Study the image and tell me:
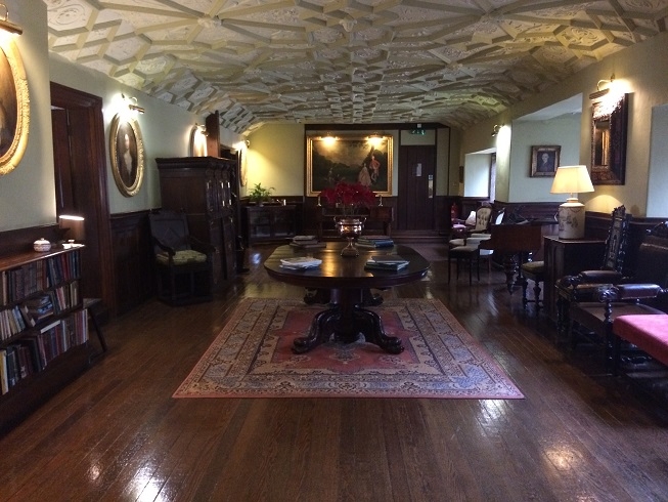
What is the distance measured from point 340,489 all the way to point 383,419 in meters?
0.77

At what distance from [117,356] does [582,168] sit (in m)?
4.73

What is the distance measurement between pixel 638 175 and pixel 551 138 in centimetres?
387

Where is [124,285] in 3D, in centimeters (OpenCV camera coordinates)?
(-235, 38, 586)

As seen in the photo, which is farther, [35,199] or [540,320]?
[540,320]

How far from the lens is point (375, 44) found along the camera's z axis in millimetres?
5828

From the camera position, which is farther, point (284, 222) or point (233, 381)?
point (284, 222)

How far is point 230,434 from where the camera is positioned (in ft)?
9.69

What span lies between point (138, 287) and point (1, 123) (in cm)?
315

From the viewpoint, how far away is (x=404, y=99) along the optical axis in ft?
31.1

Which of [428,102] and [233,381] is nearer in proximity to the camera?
[233,381]

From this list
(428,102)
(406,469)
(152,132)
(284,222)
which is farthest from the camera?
(284,222)

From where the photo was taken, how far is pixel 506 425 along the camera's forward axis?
3055 millimetres

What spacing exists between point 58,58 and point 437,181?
31.9 ft

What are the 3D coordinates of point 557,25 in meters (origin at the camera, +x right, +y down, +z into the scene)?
(2.11, -2.13, 4.95)

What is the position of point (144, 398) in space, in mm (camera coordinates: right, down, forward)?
(-1261, 978, 3482)

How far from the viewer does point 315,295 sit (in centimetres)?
587

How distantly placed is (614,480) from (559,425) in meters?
0.58

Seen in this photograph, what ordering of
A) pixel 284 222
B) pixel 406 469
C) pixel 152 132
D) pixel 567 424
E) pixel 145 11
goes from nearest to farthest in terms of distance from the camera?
pixel 406 469 < pixel 567 424 < pixel 145 11 < pixel 152 132 < pixel 284 222

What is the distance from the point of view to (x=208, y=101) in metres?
8.30

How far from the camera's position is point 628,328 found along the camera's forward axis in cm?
350

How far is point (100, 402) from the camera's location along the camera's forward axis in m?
3.43

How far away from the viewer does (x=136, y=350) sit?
177 inches
